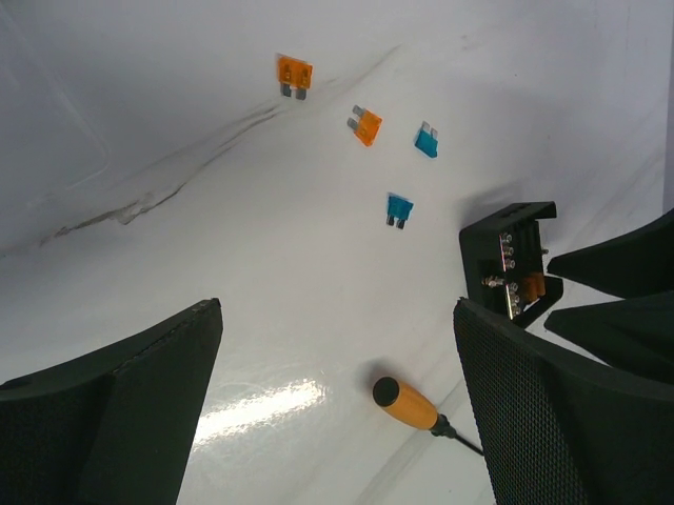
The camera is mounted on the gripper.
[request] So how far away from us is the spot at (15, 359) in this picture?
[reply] 155 millimetres
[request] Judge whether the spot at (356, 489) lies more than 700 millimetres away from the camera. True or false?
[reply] false
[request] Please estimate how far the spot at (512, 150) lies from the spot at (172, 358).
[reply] 328 millimetres
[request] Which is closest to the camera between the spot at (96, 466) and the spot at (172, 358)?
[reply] the spot at (96, 466)
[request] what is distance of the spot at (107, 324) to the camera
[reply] 173 millimetres
